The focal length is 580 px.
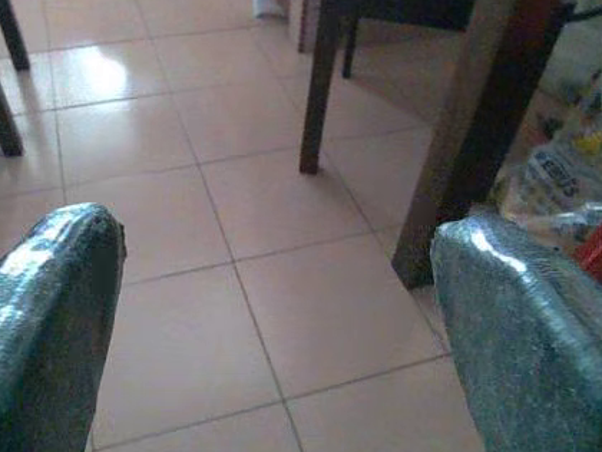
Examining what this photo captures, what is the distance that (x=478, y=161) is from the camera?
2.622 ft

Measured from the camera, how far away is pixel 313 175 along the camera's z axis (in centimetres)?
116.3

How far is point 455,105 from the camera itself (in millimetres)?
764

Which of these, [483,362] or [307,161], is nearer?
[483,362]

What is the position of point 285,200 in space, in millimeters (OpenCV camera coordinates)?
(-30, -49, 1111)

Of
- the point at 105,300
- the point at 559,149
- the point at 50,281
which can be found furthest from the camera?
the point at 559,149

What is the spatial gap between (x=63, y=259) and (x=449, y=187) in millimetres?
786

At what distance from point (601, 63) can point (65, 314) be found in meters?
1.126

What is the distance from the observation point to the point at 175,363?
86.0 centimetres

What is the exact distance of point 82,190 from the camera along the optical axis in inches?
42.56

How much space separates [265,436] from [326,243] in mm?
365

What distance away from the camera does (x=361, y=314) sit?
0.947m

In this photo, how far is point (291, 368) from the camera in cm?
87.3

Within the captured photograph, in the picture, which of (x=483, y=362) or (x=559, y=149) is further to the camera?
(x=559, y=149)

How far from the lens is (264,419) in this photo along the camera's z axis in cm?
81.9

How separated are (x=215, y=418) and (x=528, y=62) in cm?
61.0

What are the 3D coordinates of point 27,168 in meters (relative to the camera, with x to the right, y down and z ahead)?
(-0.543, -0.114, 1.109)

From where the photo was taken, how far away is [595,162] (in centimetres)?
90.9

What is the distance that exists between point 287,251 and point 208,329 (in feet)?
0.672

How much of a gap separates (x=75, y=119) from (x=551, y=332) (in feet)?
4.244

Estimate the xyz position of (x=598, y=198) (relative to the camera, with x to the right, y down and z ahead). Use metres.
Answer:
(0.463, -0.043, 0.944)

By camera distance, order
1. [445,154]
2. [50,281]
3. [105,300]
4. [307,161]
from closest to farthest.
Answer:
1. [50,281]
2. [105,300]
3. [445,154]
4. [307,161]

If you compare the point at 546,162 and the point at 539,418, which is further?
the point at 546,162
